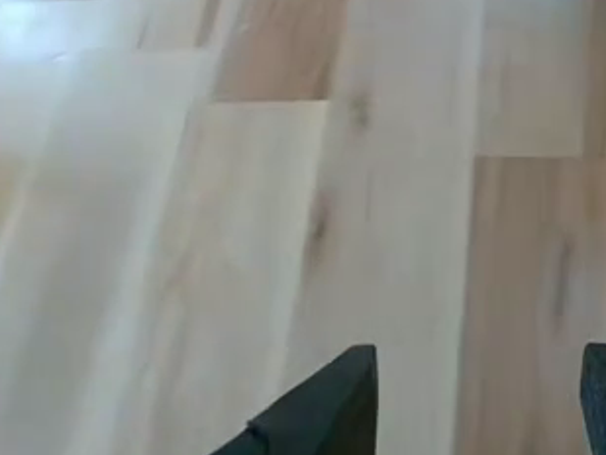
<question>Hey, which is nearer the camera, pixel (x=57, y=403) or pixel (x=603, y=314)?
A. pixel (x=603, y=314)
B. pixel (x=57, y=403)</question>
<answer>A</answer>
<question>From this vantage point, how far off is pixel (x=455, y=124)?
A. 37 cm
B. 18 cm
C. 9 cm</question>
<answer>B</answer>
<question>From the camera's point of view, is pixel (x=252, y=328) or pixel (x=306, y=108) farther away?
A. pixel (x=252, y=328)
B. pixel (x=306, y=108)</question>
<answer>B</answer>
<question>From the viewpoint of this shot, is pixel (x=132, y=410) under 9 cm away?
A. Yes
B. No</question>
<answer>B</answer>
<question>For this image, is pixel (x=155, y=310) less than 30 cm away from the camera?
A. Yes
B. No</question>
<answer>A</answer>
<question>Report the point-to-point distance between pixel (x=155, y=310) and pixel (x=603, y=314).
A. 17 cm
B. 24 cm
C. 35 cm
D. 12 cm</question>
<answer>D</answer>
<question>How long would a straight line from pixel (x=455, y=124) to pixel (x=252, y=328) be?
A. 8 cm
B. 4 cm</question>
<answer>A</answer>
